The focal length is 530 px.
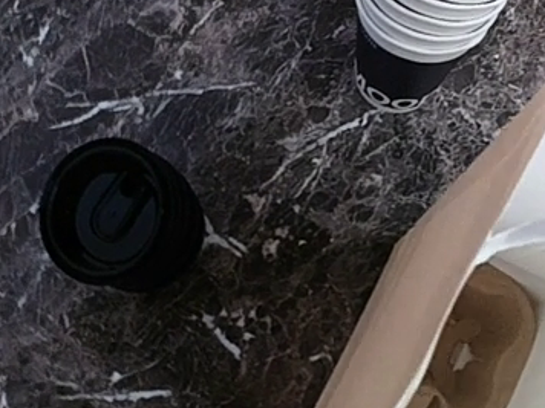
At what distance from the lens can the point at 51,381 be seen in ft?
1.132

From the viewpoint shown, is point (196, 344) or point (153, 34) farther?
point (153, 34)

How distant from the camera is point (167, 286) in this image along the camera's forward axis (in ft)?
1.193

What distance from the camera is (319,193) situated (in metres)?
0.382

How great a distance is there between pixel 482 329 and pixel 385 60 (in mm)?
182

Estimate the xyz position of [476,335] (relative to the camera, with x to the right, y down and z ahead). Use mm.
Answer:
(130, 83, 309)

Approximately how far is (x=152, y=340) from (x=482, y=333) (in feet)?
0.731

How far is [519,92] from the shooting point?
0.405 meters

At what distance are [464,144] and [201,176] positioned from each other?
205mm

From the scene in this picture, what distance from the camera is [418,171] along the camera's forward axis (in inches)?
15.17

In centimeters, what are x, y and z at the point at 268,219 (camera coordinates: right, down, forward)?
(-0.3, 1.1, 37.7)

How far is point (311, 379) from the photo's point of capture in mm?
344

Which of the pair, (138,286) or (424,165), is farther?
(424,165)

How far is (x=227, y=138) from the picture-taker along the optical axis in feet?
1.297

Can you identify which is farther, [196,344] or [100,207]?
[196,344]

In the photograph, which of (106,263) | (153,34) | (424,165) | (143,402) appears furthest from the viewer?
(153,34)

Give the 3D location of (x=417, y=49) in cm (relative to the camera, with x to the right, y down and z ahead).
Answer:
(8.4, -9.1, 29.1)

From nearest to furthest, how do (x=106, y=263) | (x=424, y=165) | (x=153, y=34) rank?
(x=106, y=263), (x=424, y=165), (x=153, y=34)

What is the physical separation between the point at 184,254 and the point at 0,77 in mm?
250

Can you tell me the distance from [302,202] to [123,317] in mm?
153

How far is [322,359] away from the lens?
0.348 m

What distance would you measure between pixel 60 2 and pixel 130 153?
23.6 centimetres

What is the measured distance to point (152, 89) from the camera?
409 mm
